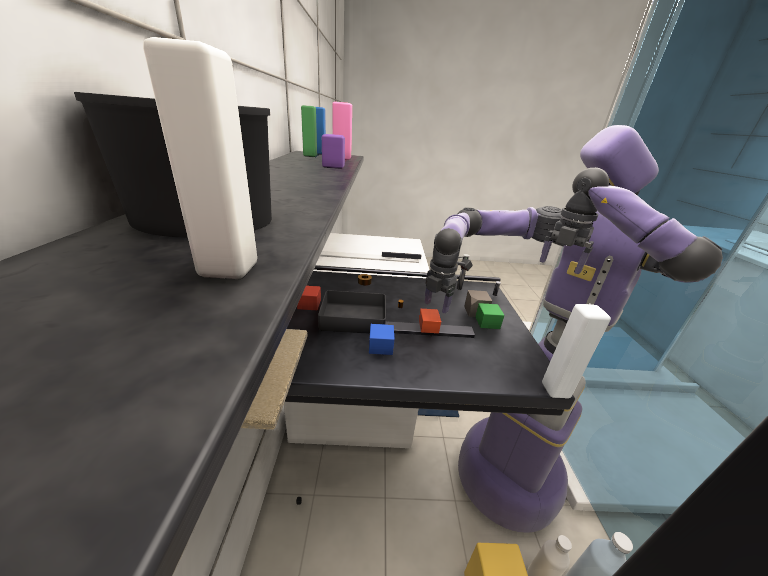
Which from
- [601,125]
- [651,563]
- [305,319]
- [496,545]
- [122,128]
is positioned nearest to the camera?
[651,563]

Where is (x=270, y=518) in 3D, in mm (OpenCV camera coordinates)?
(-444, 903, 1221)

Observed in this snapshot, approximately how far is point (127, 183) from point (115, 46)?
234 mm

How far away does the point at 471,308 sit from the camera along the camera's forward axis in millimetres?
947

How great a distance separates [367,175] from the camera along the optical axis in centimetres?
326.6

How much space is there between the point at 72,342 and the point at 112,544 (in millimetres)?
167

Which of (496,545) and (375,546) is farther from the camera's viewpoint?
(375,546)

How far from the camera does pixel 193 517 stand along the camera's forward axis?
15.0cm

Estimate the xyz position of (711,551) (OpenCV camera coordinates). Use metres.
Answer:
(0.165, 0.133, 0.157)

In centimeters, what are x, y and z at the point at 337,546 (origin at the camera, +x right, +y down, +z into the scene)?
(-17.3, 96.0, 115.8)

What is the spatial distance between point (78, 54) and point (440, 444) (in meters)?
1.720

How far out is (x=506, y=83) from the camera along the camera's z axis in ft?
9.452

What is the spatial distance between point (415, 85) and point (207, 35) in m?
2.672

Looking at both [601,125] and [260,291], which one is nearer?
[260,291]

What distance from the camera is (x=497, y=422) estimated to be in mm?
1190

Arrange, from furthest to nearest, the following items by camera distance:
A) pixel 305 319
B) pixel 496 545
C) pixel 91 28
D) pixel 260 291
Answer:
pixel 496 545 → pixel 305 319 → pixel 91 28 → pixel 260 291

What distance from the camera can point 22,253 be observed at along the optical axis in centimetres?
34.3

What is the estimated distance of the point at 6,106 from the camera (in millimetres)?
322

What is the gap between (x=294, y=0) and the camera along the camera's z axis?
4.132 feet

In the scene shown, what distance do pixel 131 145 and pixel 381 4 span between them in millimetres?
3171

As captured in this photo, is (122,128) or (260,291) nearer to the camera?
(260,291)

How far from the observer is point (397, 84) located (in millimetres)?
2883

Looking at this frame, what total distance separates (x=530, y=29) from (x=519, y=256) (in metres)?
2.145
